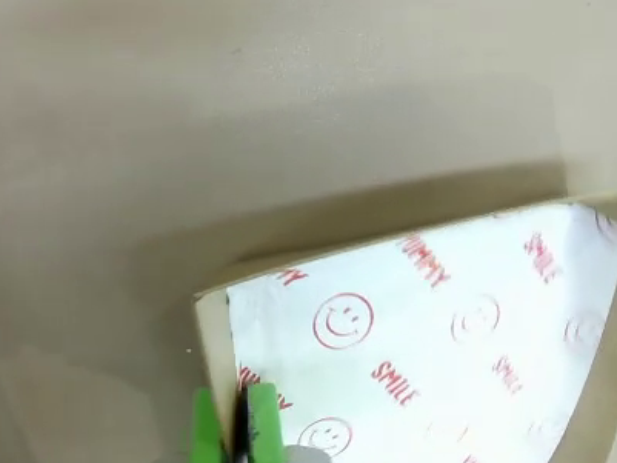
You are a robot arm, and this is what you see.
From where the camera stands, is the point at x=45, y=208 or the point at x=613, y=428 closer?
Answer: point at x=45, y=208
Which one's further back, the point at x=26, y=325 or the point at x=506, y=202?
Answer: point at x=506, y=202
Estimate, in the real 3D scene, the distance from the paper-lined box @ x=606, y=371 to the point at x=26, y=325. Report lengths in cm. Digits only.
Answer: 19.0
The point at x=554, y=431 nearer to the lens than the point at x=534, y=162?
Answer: No.
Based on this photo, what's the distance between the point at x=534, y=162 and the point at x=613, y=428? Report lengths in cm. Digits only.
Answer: 10.1
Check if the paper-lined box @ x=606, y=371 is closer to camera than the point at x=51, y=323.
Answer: No.
